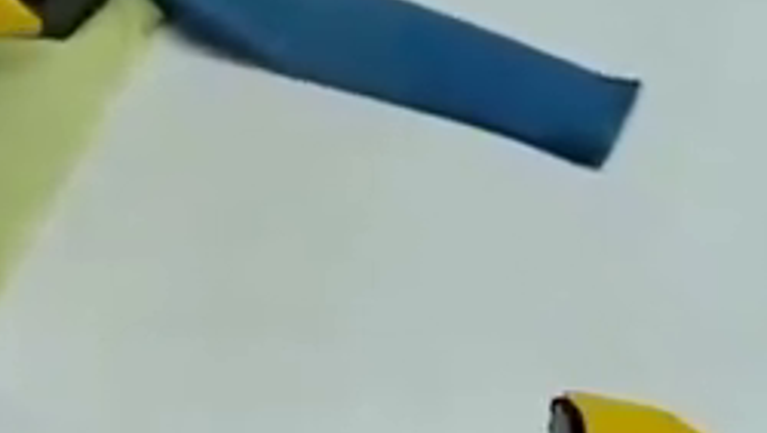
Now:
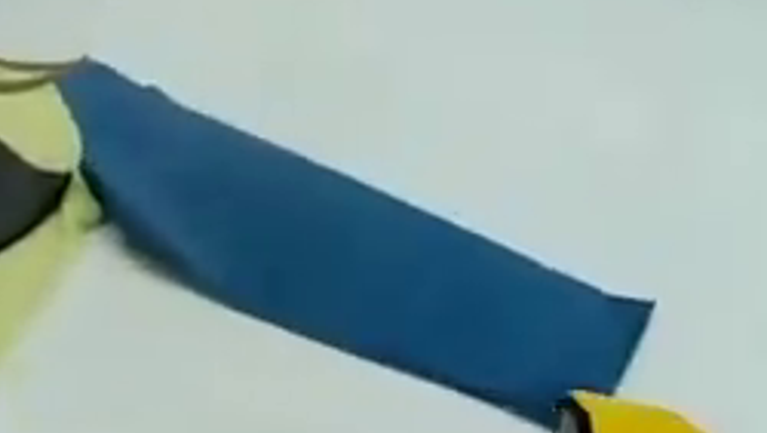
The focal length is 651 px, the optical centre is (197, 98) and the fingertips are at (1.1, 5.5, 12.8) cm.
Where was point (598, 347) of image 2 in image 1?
[596, 106]
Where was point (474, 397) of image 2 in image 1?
[499, 134]
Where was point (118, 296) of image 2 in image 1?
[187, 76]
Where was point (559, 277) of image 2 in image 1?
[558, 60]
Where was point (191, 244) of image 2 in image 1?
[256, 31]
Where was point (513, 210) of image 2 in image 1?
[516, 23]
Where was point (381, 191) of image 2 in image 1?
out of view
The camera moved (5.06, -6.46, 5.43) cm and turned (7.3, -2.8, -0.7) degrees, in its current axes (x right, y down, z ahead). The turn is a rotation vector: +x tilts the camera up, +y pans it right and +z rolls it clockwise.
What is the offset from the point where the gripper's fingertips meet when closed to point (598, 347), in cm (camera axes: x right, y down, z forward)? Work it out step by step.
Same point in image 1: (596, 106)
Lens distortion: too large to triangulate
Depth ≈ 23.4 cm
Right of the camera ≈ 17.8 cm
Down from the camera ≈ 11.1 cm
From the fingertips = (right, down, depth) − fingertips = (17.8, 11.1, 23.4) − (1.1, 5.5, 12.8) = (16.7, 5.6, 10.6) cm
Between the fingers? no
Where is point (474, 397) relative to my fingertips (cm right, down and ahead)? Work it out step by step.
Same point in image 1: (499, 134)
Lens distortion: too large to triangulate
Depth ≈ 22.8 cm
Right of the camera ≈ 11.3 cm
Down from the camera ≈ 12.2 cm
From the fingertips = (right, down, depth) − fingertips = (11.3, 12.2, 22.8) − (1.1, 5.5, 12.8) = (10.2, 6.7, 10.0) cm
Between the fingers? no
